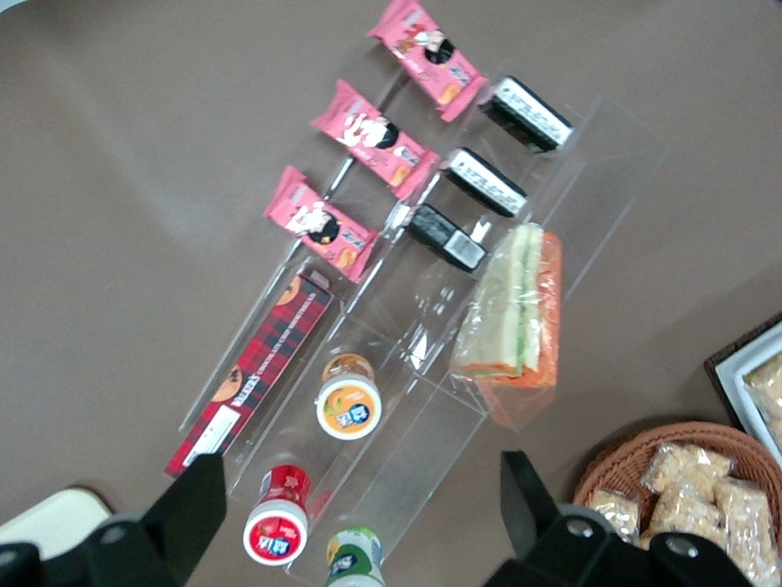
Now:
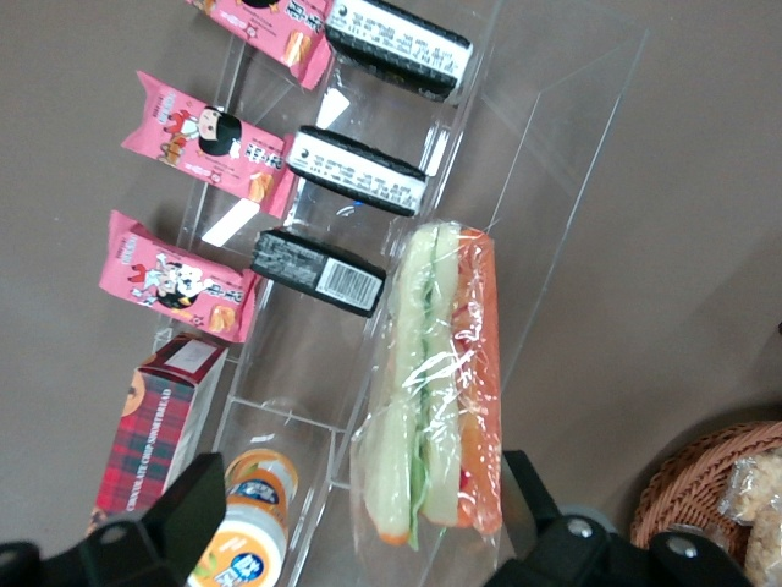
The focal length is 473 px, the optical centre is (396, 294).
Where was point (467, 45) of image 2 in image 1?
[569, 127]
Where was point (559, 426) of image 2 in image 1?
[542, 400]
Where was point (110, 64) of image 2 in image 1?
[302, 64]
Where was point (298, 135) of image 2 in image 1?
[460, 151]
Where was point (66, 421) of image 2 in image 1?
[184, 312]
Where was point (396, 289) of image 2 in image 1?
[504, 255]
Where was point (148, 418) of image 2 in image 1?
[294, 310]
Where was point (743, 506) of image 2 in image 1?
[658, 479]
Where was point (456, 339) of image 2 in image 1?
[540, 286]
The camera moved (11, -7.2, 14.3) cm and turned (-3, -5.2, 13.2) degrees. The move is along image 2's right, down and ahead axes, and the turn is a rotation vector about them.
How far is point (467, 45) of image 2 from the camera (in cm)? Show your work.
Same point in image 1: (569, 127)
Lens distortion: small
Corrected for the turn = (569, 127) rotated by (3, 5.2, -13.2) degrees = (575, 50)
Parallax in x = 575 − 467 = 108 px
Pixels from centre = 575 − 396 = 179 px
Depth = (focal length × move right − pixels from centre × move ahead) ÷ parallax = (473 × 11 − 179 × 14.3) ÷ 108 = (5203 − 2559.7) ÷ 108 = 2643.3 ÷ 108 = 24.5 cm
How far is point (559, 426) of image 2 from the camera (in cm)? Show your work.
Same point in image 1: (542, 400)
Lens distortion: small
Corrected for the turn = (542, 400) rotated by (3, 5.2, -13.2) degrees = (607, 336)
Parallax in y = 336 − 426 = -90 px
Pixels from centre = 336 − 294 = 42 px
Depth = (focal length × move down − pixels from centre × move ahead) ÷ parallax = (473 × (-7.2) − 42 × 14.3) ÷ (-90) = (-3405.6 − 600.6) ÷ (-90) = -4006.2 ÷ (-90) = 44.5 cm
